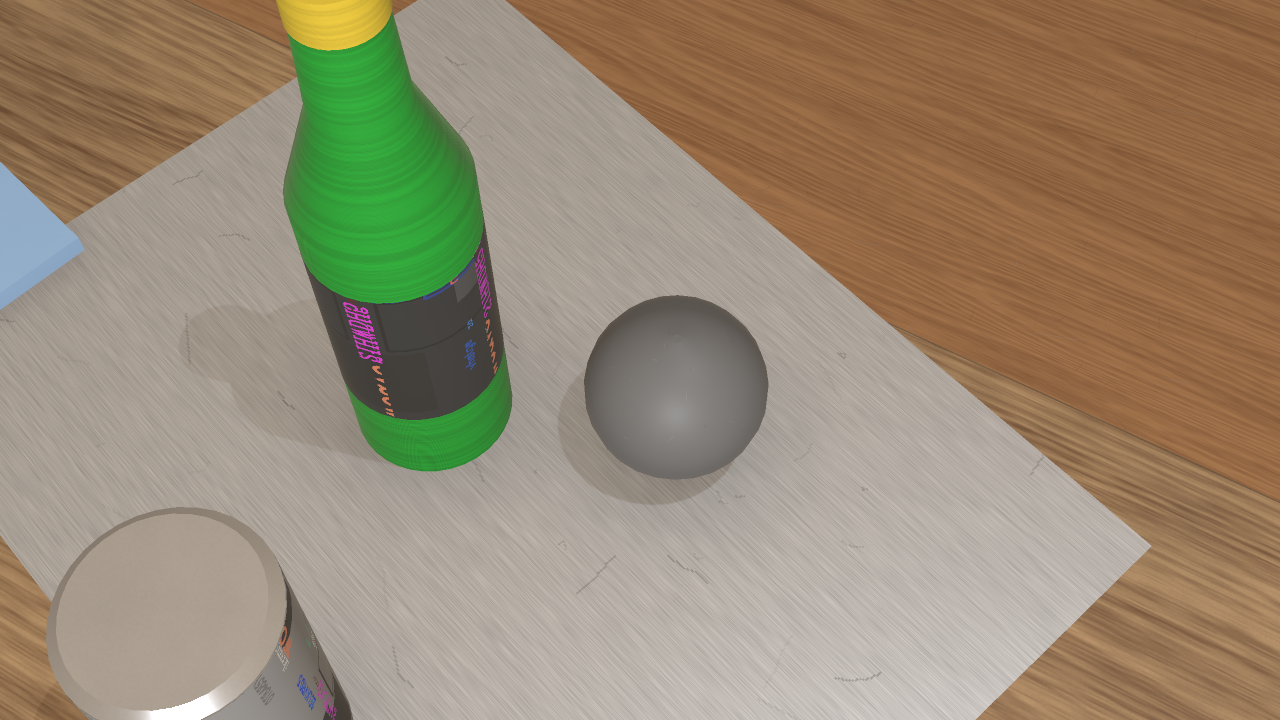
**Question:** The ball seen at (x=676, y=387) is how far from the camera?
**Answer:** 21.1 inches

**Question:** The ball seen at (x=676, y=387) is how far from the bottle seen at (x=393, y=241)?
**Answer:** 4.6 inches

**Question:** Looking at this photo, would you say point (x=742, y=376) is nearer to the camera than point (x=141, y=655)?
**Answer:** nope

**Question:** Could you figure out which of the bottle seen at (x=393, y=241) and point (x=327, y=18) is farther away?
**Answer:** the bottle seen at (x=393, y=241)

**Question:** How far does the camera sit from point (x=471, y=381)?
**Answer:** 21.7 inches

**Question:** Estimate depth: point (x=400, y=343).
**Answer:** 20.2 inches

